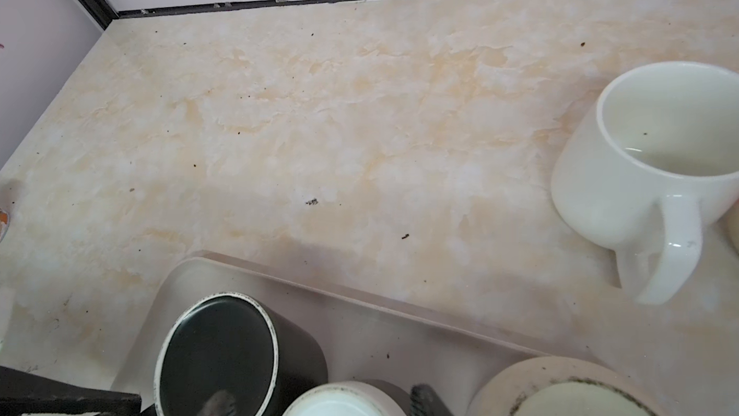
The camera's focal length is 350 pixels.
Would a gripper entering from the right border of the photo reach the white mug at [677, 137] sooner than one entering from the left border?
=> yes
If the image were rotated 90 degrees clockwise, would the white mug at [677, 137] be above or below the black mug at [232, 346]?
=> below
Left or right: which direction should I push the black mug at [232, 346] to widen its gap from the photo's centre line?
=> left
